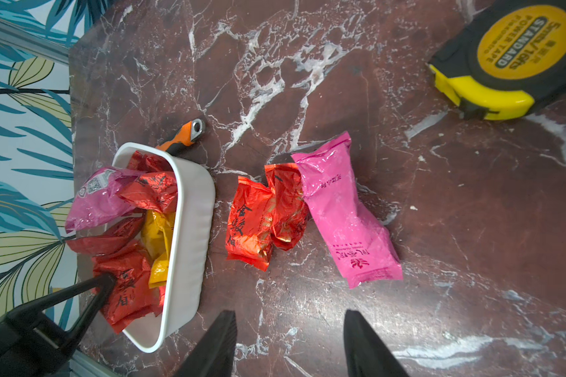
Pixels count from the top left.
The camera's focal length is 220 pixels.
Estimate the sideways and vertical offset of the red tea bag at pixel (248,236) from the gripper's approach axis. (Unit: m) 0.045 m to the left, 0.061 m down
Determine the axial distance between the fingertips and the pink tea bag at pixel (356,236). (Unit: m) ~0.083 m
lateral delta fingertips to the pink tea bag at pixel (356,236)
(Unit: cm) 5.4 cm to the right
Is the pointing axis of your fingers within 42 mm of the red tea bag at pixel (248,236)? no
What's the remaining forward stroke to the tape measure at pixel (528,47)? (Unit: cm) ~9.4 cm
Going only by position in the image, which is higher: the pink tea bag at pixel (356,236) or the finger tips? the pink tea bag at pixel (356,236)
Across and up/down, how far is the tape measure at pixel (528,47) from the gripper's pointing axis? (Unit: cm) 14.3 cm to the right, 10.2 cm up
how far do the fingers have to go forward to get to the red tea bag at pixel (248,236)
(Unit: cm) ~13.8 cm
